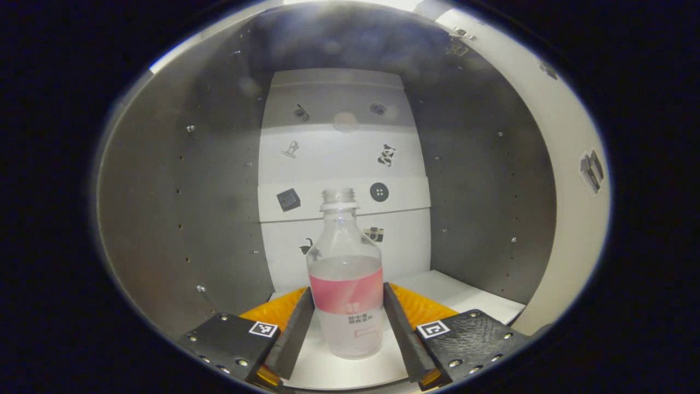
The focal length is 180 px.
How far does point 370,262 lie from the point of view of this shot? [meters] 0.113 meters
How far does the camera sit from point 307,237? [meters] 0.333 meters
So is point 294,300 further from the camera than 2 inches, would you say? Yes
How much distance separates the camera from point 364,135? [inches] 14.7 inches
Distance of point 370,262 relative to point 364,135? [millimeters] 339 millimeters
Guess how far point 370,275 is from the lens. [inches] 4.3 inches
